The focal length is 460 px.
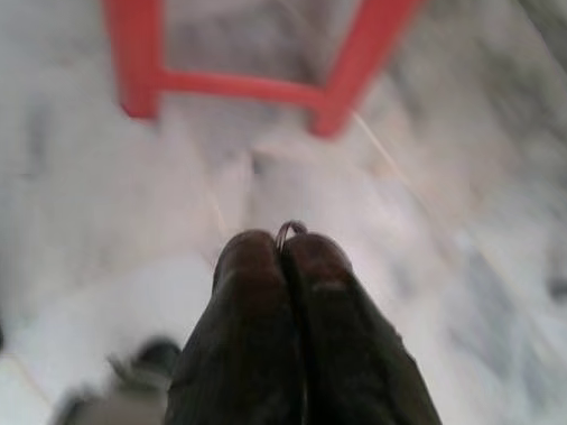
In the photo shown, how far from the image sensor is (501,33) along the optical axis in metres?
0.853

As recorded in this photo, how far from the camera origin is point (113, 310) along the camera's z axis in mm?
604

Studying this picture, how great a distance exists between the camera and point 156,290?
0.617 meters

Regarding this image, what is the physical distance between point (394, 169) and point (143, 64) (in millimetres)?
401

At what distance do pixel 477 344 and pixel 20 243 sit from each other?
0.684 metres

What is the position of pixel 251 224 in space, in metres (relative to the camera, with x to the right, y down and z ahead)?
(-0.048, 0.018, 0.651)

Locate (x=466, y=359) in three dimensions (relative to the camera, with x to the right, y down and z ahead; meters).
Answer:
(0.276, 0.223, 0.695)

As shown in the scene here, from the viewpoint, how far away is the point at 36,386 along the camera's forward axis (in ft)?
1.888

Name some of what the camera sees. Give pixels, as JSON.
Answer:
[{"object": "thin metal key ring", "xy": [293, 227]}]

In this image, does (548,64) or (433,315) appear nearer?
(433,315)

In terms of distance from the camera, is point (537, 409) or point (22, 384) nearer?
point (22, 384)

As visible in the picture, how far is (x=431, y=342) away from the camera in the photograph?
68.7cm

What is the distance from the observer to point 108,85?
635 millimetres

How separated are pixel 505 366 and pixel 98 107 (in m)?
0.722

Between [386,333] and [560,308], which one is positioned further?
[560,308]

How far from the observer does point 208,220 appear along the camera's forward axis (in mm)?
642

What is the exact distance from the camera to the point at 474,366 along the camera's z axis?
2.284ft

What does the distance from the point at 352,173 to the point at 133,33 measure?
0.374m
